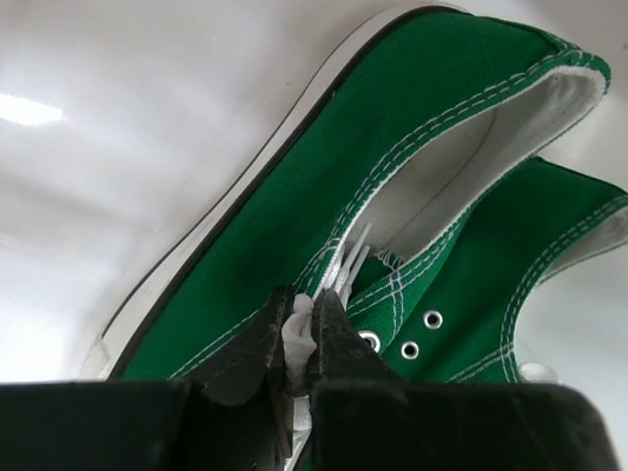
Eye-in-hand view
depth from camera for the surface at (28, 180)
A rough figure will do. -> 6 in
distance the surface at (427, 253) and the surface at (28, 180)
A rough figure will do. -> 5 in
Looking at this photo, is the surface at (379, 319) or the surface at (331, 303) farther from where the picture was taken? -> the surface at (379, 319)
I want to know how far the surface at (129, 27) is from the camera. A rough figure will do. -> 6 in
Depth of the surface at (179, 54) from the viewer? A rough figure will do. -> 7 in
